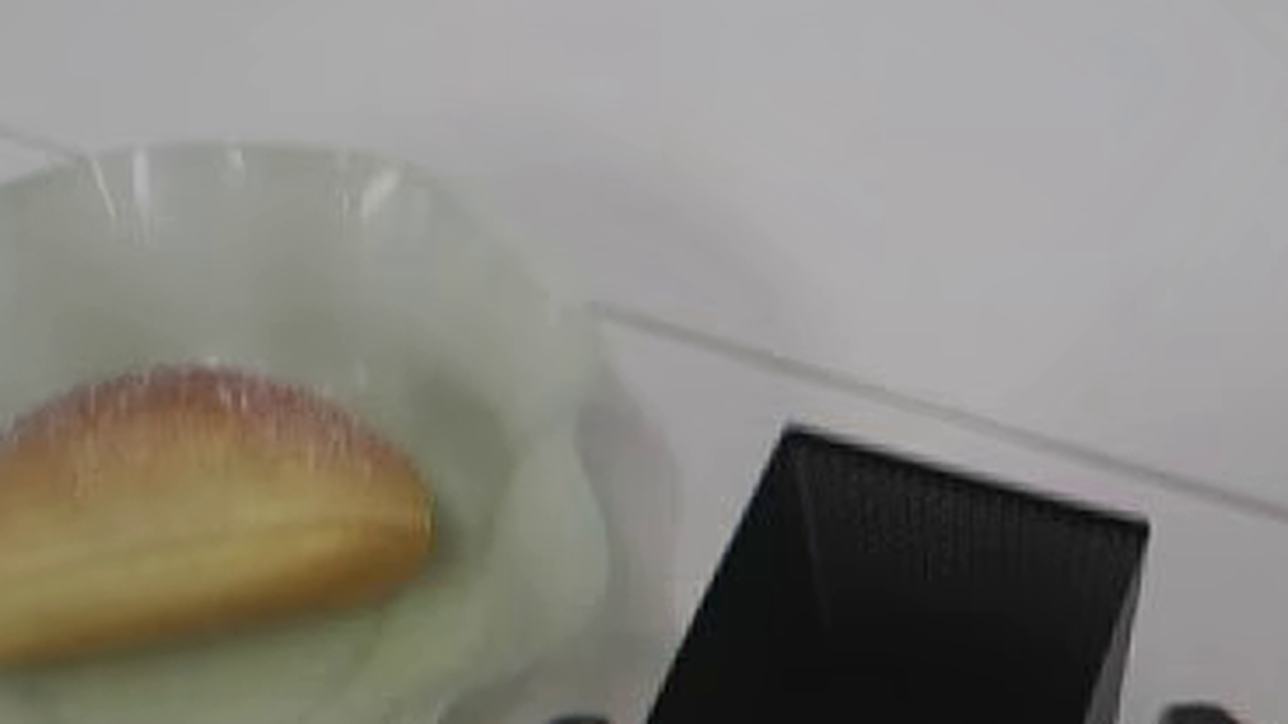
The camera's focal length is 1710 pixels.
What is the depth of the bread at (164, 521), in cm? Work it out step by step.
Real size ≈ 6.0 cm
Endpoints: (135, 374), (188, 638)
Size in pixels = sqrt((188 - 135)^2 + (638 - 374)^2) = 269 px
Distance = focal length * real size / size in pixels = 1710 * 6.0 / 269 = 38.1 cm
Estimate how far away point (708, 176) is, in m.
0.504
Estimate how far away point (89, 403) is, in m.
0.382
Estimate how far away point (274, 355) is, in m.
0.457
